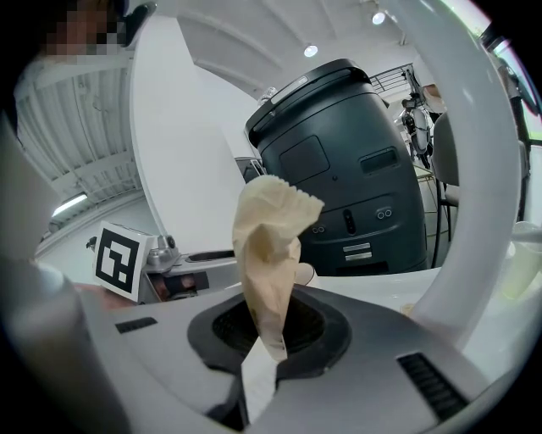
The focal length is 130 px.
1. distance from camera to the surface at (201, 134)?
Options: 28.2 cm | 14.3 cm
28.2 cm
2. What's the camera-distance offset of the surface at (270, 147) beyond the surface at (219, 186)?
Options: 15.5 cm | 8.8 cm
15.5 cm
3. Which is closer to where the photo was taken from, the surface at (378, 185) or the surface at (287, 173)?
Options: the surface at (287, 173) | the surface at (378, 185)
the surface at (378, 185)
